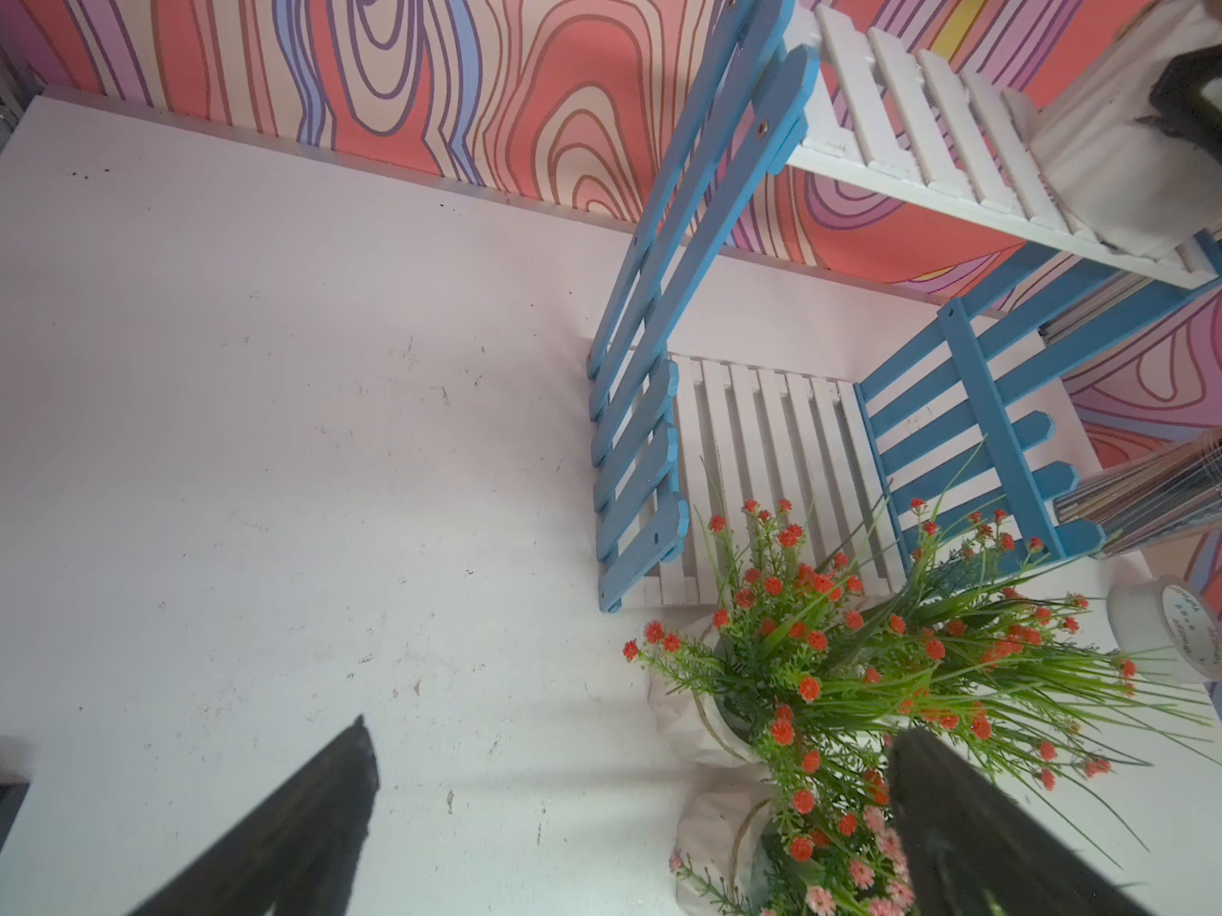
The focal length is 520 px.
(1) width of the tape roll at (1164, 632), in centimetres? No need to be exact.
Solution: About 11 centimetres
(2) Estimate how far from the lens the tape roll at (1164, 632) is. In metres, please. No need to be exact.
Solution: About 0.52 metres
